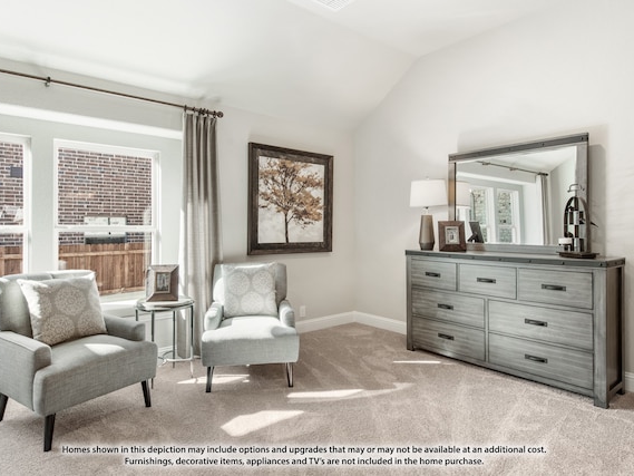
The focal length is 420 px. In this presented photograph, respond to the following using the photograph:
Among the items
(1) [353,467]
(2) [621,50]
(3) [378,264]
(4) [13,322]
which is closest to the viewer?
(1) [353,467]

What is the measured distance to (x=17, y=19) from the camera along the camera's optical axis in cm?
260

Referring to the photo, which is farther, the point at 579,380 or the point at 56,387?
the point at 579,380

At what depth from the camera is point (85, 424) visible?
2457 mm

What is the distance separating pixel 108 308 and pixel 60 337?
862 mm

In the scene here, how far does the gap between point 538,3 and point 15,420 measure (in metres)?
4.78

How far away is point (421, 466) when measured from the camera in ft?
6.85

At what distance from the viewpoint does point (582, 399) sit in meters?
2.88

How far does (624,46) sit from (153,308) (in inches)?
154

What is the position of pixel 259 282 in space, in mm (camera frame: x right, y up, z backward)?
(-495, -379, -3559)

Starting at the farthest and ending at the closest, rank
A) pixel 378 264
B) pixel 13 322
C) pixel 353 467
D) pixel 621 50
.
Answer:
pixel 378 264, pixel 621 50, pixel 13 322, pixel 353 467

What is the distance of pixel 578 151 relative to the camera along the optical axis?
3256mm

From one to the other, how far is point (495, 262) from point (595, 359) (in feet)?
3.01

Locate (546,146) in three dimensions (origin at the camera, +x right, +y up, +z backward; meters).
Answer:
(1.86, 0.74, -3.46)

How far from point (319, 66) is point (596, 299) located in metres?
2.98

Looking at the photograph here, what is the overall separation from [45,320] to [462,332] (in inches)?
122

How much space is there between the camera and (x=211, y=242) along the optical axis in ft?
12.3

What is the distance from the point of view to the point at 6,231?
3082 millimetres

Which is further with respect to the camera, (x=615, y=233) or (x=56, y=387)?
(x=615, y=233)

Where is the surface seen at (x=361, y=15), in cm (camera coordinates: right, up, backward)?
(38, 188, -356)

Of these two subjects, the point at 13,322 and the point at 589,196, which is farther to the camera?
the point at 589,196

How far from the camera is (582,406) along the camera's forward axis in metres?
2.78

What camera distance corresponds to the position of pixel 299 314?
4.62m
